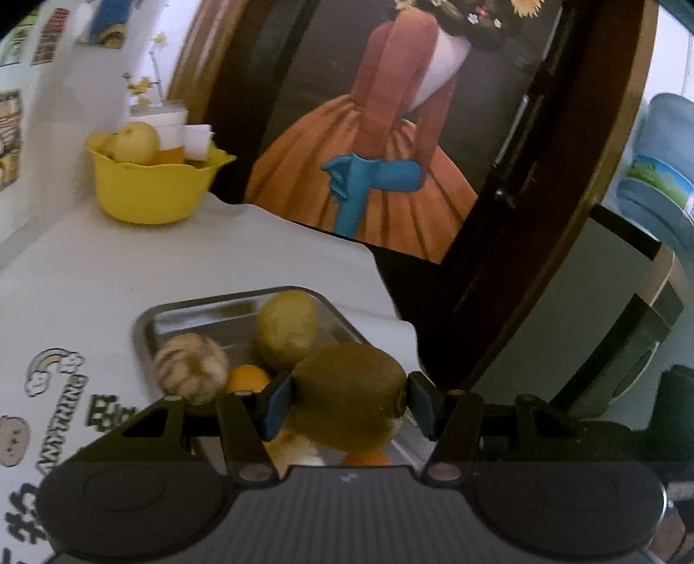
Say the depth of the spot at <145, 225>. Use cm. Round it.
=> around 36 cm
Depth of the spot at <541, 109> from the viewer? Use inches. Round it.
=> around 27 in
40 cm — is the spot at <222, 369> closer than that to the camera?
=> yep
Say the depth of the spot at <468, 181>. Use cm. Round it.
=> around 80 cm
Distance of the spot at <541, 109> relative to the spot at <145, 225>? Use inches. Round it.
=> around 40 in
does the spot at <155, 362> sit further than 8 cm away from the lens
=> yep
